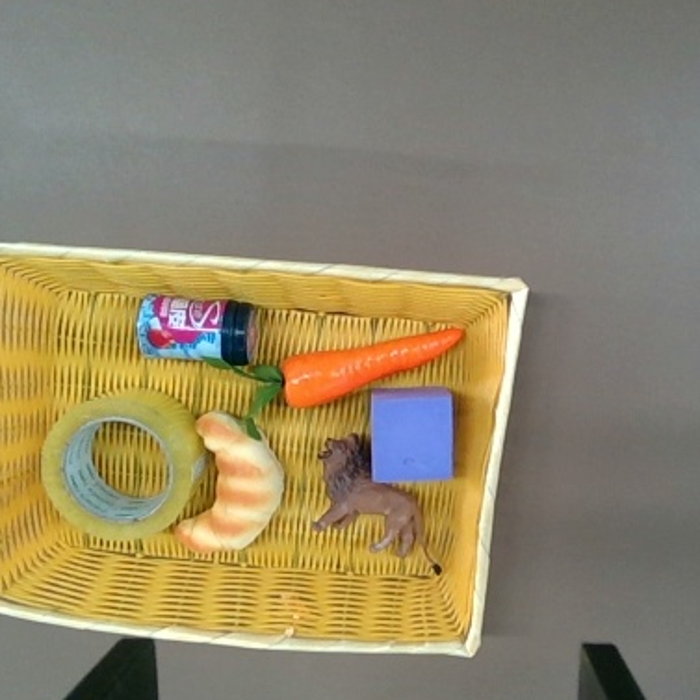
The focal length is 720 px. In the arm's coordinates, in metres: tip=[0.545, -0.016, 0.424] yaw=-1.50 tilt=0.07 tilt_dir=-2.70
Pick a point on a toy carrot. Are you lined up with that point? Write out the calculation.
Toy carrot: pixel (312, 377)
Where the gripper would land: (389, 379)
Offset right in the picture ≈ -0.057 m
Offset up in the picture ≈ 0.006 m
Picture right, in the arm's axes = (cos(yaw), sin(yaw)) = (cos(-1.50), sin(-1.50)) = (0.071, -0.997)
Picture up, in the arm's axes = (-sin(yaw), cos(yaw)) = (0.997, 0.071)
Move = offset right × picture right + offset up × picture up = -0.057 × (0.071, -0.997) + 0.006 × (0.997, 0.071) = (0.002, 0.057) m
New position = tip + move = (0.545, -0.016) + (0.002, 0.057) = (0.547, 0.041) m
Distance to move = √(0.002² + 0.057²) = 0.057 m
Lined up (within 0.02 m)? 0.057 ≥ 0.02, so no
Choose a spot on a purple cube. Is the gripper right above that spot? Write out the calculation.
Purple cube: pixel (411, 418)
Where the gripper would land: (389, 379)
Offset right in the picture ≈ 0.015 m
Offset up in the picture ≈ -0.022 m
Picture right, in the arm's axes = (cos(yaw), sin(yaw)) = (cos(-1.50), sin(-1.50)) = (0.071, -0.997)
Picture up, in the arm's axes = (-sin(yaw), cos(yaw)) = (0.997, 0.071)
Move = offset right × picture right + offset up × picture up = 0.015 × (0.071, -0.997) + (-0.022) × (0.997, 0.071) = (-0.021, -0.017) m
New position = tip + move = (0.545, -0.016) + (-0.021, -0.017) = (0.524, -0.033) m
Distance to move = √((-0.021)² + (-0.017)²) = 0.027 m
Lined up (within 0.02 m)? 0.027 ≥ 0.02, so no
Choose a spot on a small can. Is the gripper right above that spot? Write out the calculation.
Small can: pixel (177, 325)
Where the gripper would land: (389, 379)
Offset right in the picture ≈ -0.151 m
Offset up in the picture ≈ 0.048 m
Picture right, in the arm's axes = (cos(yaw), sin(yaw)) = (cos(-1.50), sin(-1.50)) = (0.071, -0.997)
Picture up, in the arm's axes = (-sin(yaw), cos(yaw)) = (0.997, 0.071)
Move = offset right × picture right + offset up × picture up = -0.151 × (0.071, -0.997) + 0.048 × (0.997, 0.071) = (0.037, 0.154) m
New position = tip + move = (0.545, -0.016) + (0.037, 0.154) = (0.582, 0.138) m
Distance to move = √(0.037² + 0.154²) = 0.158 m
Lined up (within 0.02 m)? 0.158 ≥ 0.02, so no
